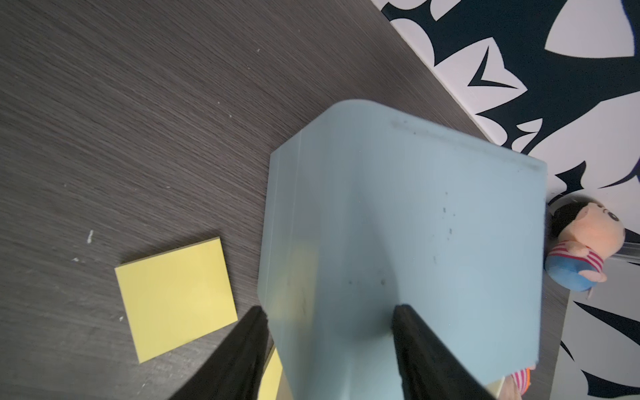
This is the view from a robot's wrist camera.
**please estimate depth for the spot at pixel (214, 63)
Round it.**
Approx. 0.22 meters.

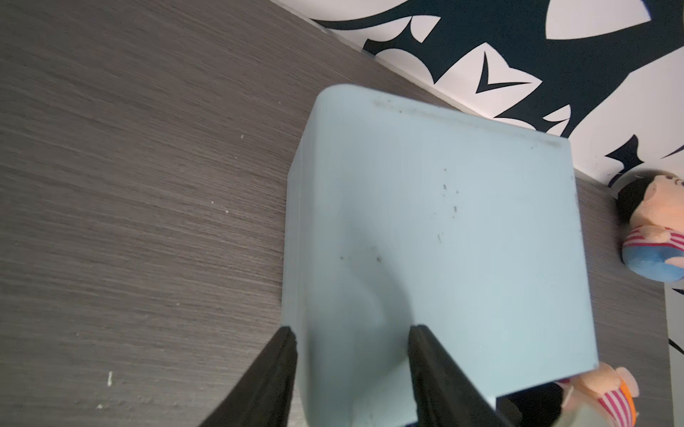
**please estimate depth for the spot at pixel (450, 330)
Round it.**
Approx. 0.10 meters.

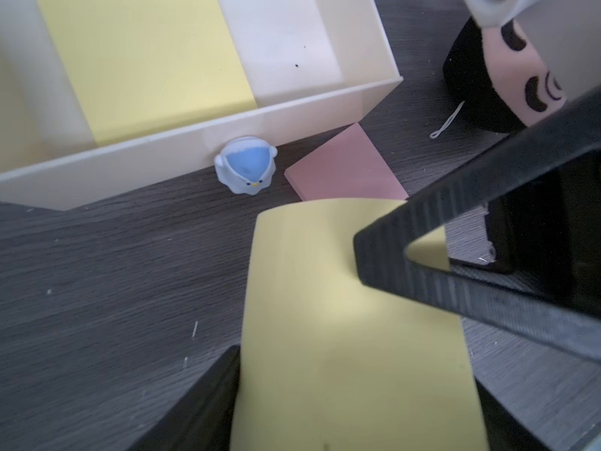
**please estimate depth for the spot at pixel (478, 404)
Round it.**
Approx. 0.06 meters.

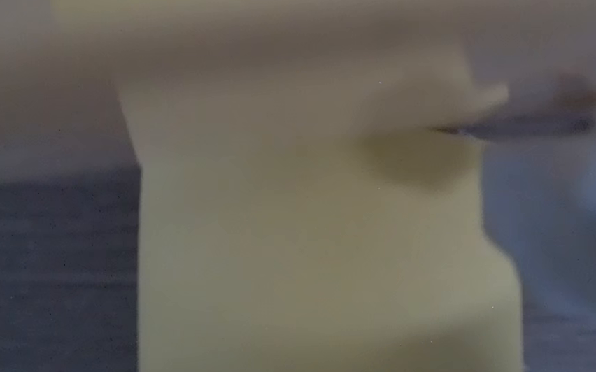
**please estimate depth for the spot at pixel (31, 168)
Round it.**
Approx. 0.10 meters.

